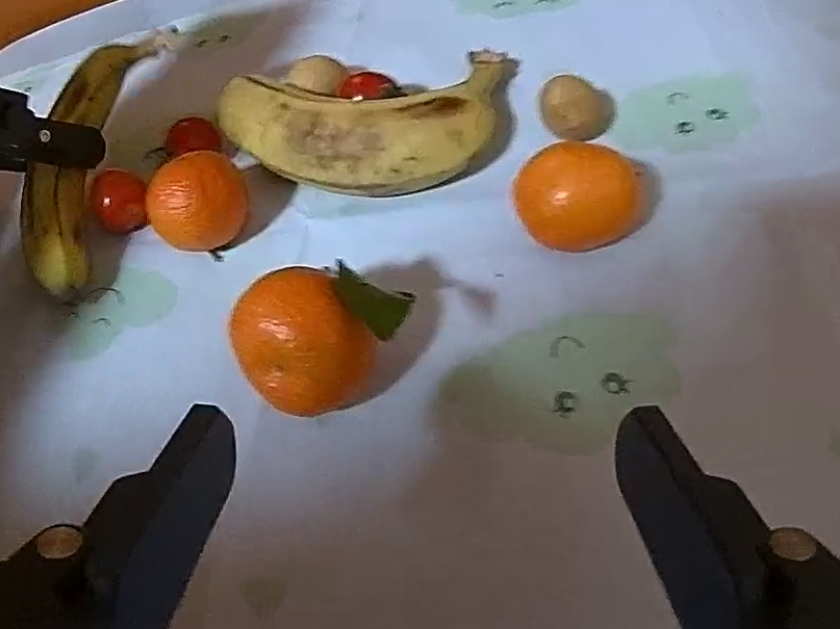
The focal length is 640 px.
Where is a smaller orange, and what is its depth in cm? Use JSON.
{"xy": [197, 205], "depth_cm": 21.8}
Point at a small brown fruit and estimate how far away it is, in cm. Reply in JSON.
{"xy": [573, 107], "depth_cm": 22.1}
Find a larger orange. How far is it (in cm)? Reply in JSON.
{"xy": [301, 350], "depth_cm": 16.0}
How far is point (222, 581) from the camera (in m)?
0.152
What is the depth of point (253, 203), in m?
0.253
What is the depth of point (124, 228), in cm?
25.1
